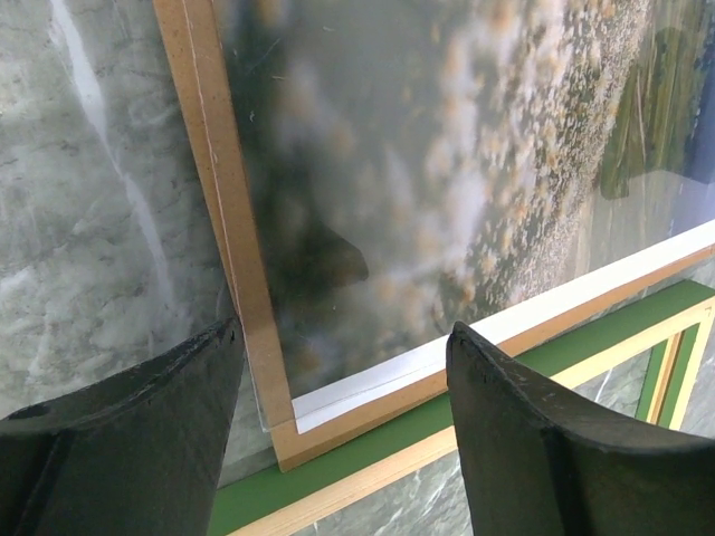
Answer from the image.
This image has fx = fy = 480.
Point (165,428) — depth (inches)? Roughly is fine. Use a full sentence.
Measured from the camera, point (165,428) is 4 in away.

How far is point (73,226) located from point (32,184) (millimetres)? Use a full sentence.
The Euclidean distance from point (73,226) to point (32,184) measures 13 mm.

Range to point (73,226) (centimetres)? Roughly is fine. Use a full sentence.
Looking through the camera, point (73,226) is about 12 cm away.

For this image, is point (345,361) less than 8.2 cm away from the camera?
No

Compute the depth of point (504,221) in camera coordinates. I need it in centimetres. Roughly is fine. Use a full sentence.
Relative to the camera, point (504,221) sits at a depth of 18 cm.

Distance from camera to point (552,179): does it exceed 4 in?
Yes

